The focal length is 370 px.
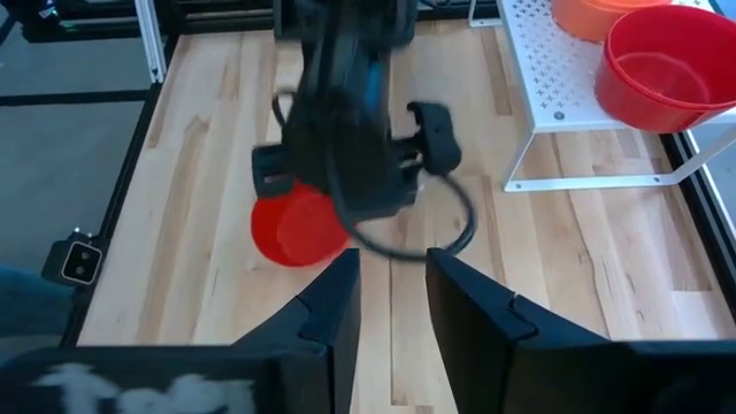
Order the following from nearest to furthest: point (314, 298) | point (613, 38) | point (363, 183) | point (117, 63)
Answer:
point (314, 298), point (363, 183), point (613, 38), point (117, 63)

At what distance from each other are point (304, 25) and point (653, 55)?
0.355 meters

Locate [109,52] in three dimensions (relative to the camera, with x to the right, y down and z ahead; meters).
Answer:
(-1.243, -0.740, 1.803)

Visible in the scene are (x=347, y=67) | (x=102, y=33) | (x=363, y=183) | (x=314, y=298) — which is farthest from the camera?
(x=102, y=33)

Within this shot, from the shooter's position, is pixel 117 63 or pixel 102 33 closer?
pixel 102 33

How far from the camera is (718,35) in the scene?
330 millimetres

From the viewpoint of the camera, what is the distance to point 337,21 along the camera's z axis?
21.1 cm

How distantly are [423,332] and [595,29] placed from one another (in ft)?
1.196

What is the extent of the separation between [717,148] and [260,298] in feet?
1.746

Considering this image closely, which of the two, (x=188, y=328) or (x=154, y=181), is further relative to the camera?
(x=154, y=181)

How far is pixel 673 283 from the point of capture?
411mm

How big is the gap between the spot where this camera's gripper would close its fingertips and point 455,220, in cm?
36.8

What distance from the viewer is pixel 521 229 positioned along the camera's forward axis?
0.452 m

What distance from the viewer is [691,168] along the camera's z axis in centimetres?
43.7

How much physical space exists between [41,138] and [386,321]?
1.899 meters

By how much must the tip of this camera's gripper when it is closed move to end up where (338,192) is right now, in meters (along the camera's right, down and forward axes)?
(-0.027, -0.026, 0.123)

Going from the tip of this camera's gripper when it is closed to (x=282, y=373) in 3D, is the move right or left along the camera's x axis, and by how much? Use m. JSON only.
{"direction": "left", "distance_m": 0.018}

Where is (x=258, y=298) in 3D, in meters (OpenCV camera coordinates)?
(-0.125, 0.109, 0.437)

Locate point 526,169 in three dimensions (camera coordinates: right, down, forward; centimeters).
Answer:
(20.8, -4.6, 48.6)

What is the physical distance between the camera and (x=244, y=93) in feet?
1.903

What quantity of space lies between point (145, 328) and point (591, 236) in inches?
21.00

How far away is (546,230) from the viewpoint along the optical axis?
0.449 m

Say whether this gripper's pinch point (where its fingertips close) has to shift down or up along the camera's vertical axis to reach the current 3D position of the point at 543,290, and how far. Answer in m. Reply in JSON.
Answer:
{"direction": "down", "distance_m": 0.078}

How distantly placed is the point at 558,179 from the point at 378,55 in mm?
349

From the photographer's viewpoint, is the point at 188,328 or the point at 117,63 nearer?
the point at 188,328

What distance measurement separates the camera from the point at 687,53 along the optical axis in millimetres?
351

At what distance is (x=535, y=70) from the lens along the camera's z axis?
38.2 cm
